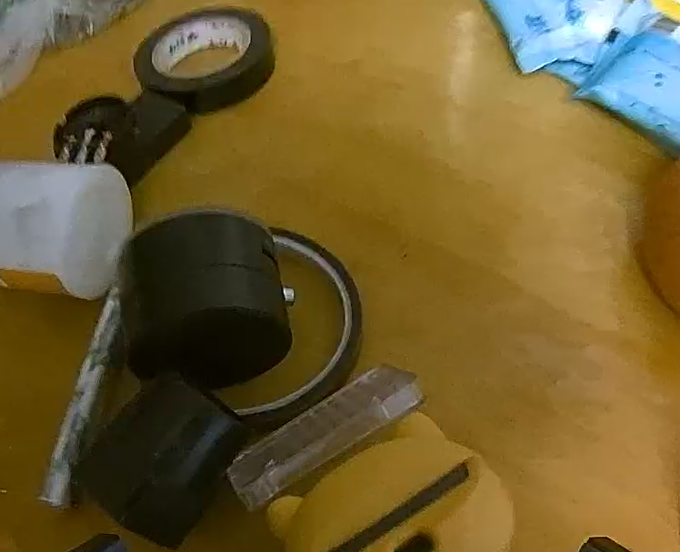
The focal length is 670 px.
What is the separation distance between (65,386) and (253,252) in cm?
10.1

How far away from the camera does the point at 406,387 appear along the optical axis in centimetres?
22.4

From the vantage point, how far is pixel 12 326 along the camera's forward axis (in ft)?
0.898

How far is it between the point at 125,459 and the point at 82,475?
1.6cm

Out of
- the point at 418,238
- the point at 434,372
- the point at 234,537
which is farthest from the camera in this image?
the point at 418,238

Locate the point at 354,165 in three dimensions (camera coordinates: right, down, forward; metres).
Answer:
(0.006, -0.050, 0.305)

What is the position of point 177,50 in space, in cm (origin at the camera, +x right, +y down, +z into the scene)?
(-8.7, -12.4, 35.0)

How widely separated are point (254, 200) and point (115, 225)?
0.063 meters

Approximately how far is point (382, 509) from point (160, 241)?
10.9 centimetres

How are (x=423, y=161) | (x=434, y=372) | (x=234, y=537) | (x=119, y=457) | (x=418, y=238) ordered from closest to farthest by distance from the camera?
(x=119, y=457)
(x=234, y=537)
(x=434, y=372)
(x=418, y=238)
(x=423, y=161)

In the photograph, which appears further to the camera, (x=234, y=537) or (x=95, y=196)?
(x=95, y=196)

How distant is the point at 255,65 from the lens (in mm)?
326

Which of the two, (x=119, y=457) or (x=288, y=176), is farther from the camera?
(x=288, y=176)

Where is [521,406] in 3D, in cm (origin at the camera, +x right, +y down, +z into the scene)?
(6.5, 4.6, 23.6)

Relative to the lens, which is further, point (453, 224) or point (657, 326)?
point (453, 224)

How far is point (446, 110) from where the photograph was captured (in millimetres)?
321

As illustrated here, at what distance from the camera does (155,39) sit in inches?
13.57

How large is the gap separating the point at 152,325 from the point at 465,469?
0.104 meters

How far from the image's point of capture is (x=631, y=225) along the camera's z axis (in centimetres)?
27.7

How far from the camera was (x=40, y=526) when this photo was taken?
22.4cm

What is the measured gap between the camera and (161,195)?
1.002 ft

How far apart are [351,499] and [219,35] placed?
0.871 feet

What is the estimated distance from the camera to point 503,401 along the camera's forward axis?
237 mm
